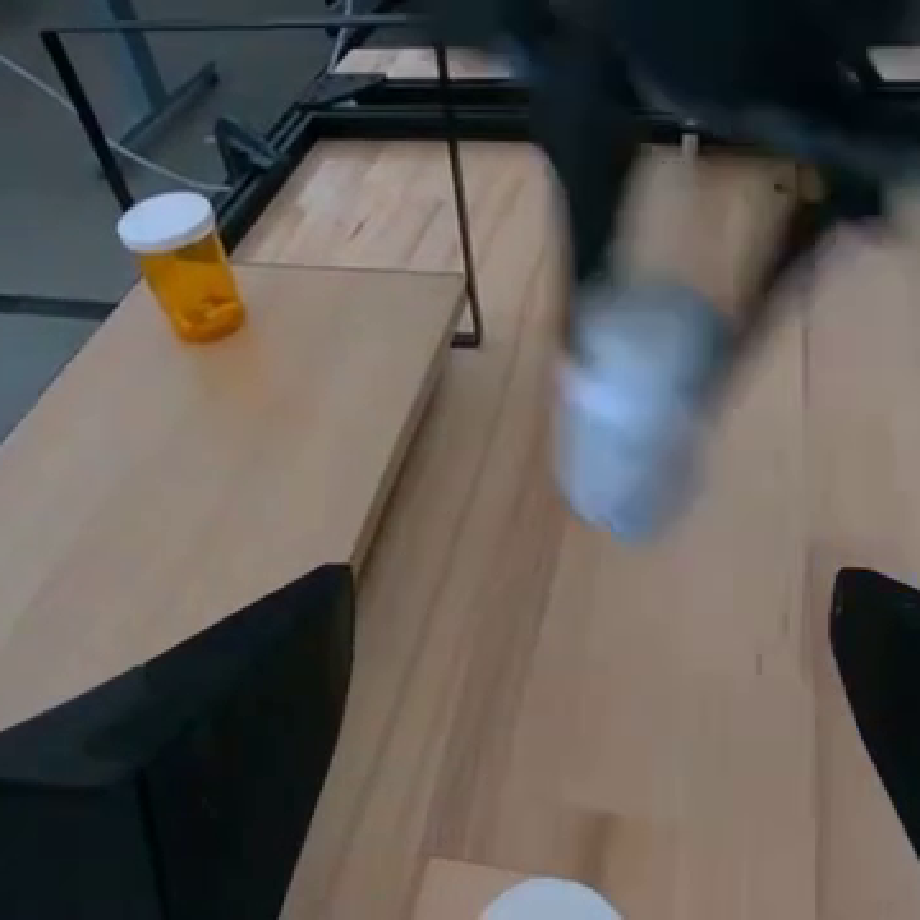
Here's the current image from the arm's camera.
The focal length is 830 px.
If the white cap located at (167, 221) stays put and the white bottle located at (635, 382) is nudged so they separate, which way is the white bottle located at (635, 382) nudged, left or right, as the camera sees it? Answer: Right.
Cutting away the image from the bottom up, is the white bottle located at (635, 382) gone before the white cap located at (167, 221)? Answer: Yes.
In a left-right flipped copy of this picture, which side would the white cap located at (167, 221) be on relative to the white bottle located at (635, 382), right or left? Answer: Right.
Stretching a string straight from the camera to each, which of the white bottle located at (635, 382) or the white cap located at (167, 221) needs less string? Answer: The white bottle.
